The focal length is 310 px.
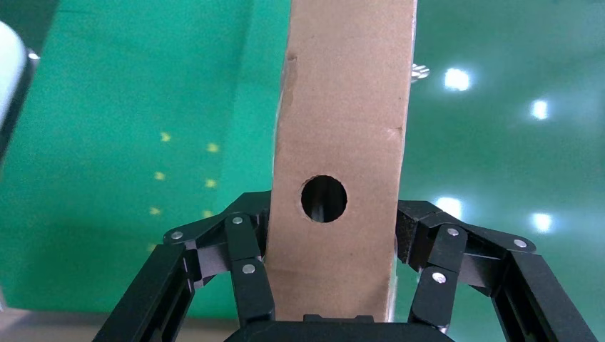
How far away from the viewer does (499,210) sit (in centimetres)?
65.2

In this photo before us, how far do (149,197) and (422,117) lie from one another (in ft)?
1.703

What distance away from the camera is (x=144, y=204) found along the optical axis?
1.473 ft

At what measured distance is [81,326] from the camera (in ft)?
1.342

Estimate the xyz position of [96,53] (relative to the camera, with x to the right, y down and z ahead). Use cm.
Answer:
(-31.1, -18.1, 46.1)

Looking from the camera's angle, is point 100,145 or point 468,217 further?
point 468,217

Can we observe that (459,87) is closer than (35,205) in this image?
No

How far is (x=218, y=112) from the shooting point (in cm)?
50.4

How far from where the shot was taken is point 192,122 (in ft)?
1.602

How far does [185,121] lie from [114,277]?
245 millimetres

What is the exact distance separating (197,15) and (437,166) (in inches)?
20.52

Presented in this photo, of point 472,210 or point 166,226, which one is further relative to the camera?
point 472,210

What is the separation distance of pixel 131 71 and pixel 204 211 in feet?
0.790

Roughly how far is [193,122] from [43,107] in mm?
199

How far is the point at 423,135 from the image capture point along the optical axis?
0.622 metres

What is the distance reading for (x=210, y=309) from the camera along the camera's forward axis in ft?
1.483

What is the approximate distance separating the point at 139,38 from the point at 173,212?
0.279 m

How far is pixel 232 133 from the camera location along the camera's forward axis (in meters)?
0.505

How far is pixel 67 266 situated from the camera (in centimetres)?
40.9

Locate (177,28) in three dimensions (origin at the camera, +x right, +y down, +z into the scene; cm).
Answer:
(-20.7, -23.8, 50.2)

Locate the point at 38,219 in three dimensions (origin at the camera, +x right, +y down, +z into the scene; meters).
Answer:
(-0.353, 0.059, 0.408)
